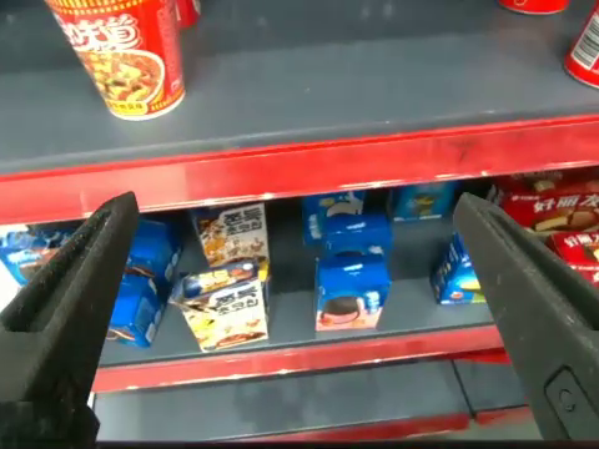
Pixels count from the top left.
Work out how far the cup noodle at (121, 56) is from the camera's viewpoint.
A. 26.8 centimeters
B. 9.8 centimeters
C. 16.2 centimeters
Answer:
A. 26.8 centimeters
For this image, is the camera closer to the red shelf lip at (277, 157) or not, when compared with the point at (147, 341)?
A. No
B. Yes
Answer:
B. Yes
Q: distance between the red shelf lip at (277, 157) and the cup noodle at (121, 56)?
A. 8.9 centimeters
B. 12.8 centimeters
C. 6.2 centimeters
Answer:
B. 12.8 centimeters
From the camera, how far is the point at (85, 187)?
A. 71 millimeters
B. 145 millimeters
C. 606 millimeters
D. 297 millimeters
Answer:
D. 297 millimeters
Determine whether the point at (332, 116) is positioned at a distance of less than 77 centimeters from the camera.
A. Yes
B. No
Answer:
A. Yes
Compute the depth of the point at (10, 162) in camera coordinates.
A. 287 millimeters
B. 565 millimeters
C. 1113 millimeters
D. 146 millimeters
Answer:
A. 287 millimeters
